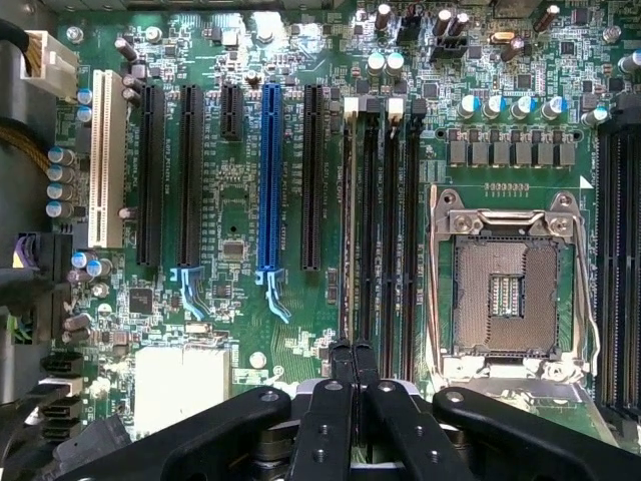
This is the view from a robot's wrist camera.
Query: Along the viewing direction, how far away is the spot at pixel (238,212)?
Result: around 20.2cm
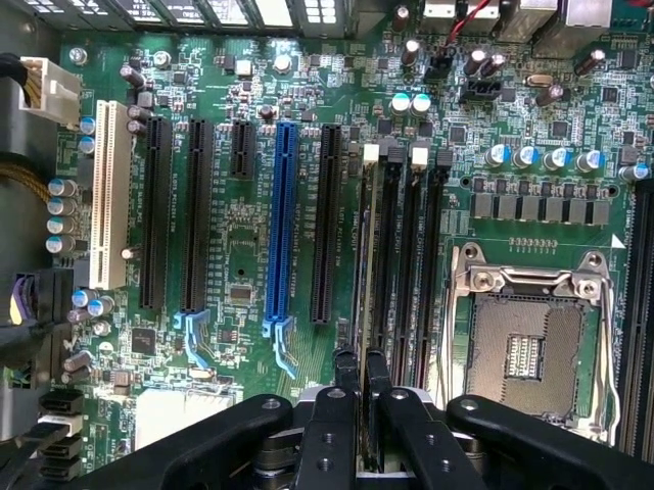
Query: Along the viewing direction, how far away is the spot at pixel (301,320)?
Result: around 19.6cm
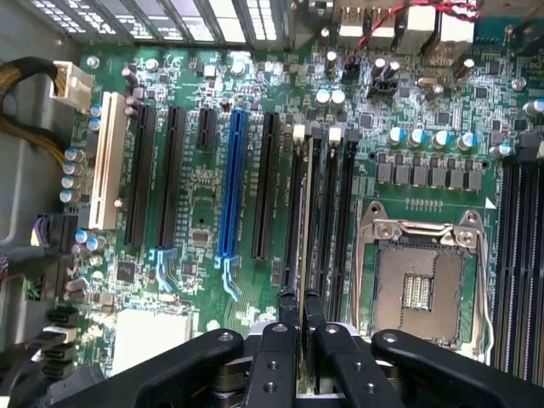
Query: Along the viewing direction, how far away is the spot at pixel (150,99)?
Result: around 22.3cm
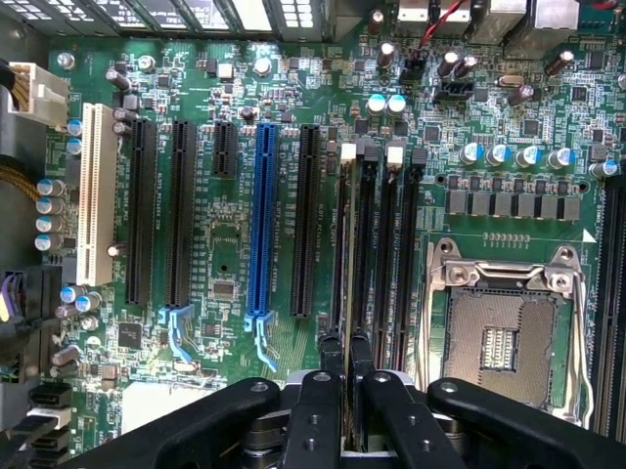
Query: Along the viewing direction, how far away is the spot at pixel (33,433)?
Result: around 18.2cm
